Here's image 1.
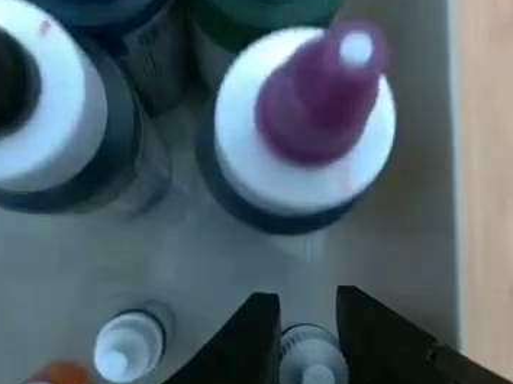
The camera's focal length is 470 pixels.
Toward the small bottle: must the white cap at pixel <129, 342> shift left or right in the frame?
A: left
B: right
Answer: B
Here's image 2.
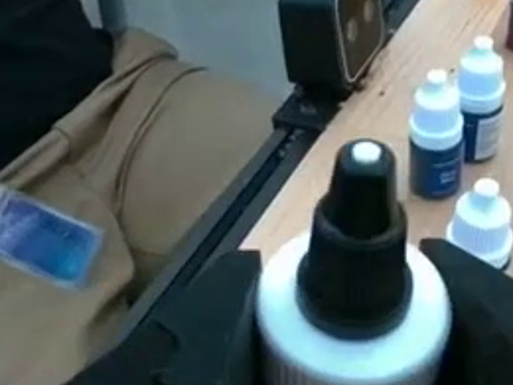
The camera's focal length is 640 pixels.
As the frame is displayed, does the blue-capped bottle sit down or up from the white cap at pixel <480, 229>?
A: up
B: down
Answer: A
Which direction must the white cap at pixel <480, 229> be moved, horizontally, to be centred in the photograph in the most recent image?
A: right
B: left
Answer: B
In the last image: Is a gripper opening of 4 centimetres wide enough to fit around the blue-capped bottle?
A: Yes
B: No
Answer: A
